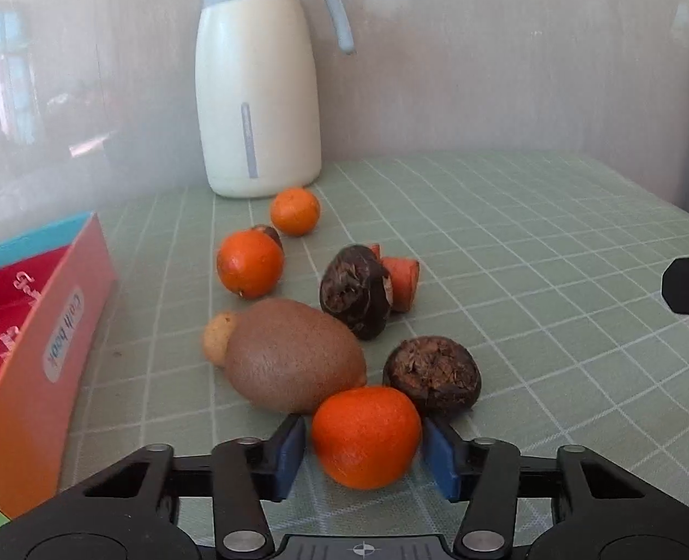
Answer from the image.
Operator: Is the surface at x=395, y=213 more than 9 inches from where the picture was taken? (Y/N)
Robot: Y.
Operator: Need depth of the surface at x=77, y=462 from the camera. No need to be exact.
Robot: 6 inches.
Operator: How far does the surface at x=442, y=311 lie from the point of view of this shot? No need to be exact.
Robot: 9 inches.
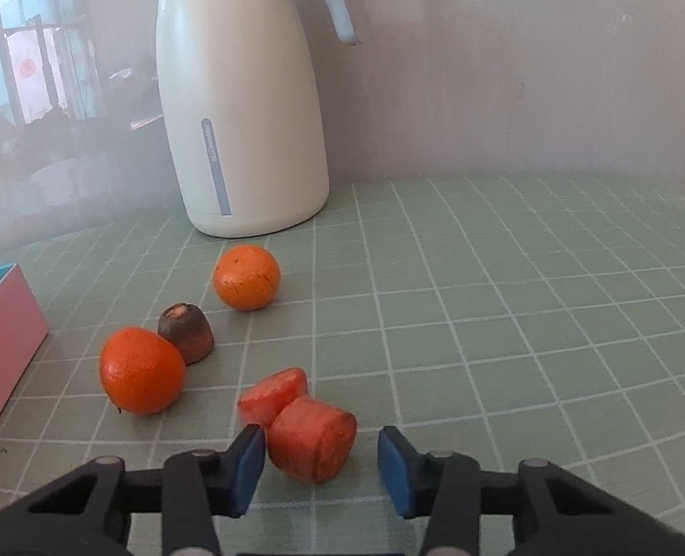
Operator: Is the surface at x=96, y=408 more than 4.8 inches from where the picture was taken? (Y/N)
Robot: Y.
Operator: Need depth of the surface at x=415, y=412 from the camera. No need to be exact.
Robot: 7 inches.
Operator: How far does the surface at x=195, y=437 lie from the point of view of this shot? No need to be exact.
Robot: 7 inches.
